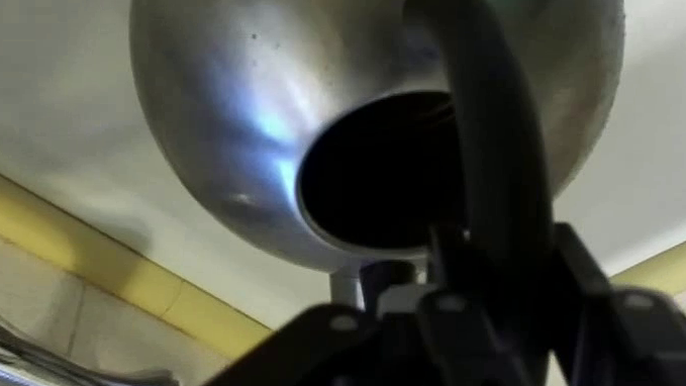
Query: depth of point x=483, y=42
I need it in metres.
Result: about 0.150 m
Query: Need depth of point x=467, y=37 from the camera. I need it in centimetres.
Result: about 15.2 cm
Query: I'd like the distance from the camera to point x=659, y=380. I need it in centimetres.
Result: about 9.7 cm
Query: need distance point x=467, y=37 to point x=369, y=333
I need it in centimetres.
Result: about 6.7 cm
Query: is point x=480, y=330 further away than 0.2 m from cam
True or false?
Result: false
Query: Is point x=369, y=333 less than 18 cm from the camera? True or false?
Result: true
